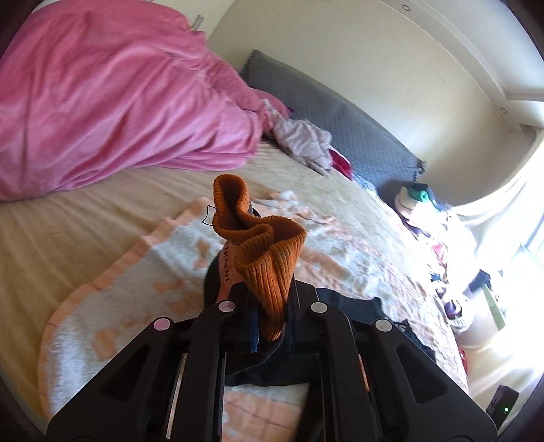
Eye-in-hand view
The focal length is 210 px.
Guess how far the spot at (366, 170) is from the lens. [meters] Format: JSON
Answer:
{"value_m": 1.9}
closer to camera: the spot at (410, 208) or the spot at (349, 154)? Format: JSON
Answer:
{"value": "spot at (410, 208)"}
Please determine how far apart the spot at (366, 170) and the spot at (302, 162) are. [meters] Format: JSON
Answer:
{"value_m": 1.1}
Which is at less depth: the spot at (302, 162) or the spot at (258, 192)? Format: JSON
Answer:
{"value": "spot at (258, 192)"}
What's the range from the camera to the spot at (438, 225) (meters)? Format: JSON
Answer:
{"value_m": 1.5}
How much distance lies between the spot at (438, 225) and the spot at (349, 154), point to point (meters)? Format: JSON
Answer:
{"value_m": 1.1}
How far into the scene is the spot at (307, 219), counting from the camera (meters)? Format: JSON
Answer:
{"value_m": 0.5}
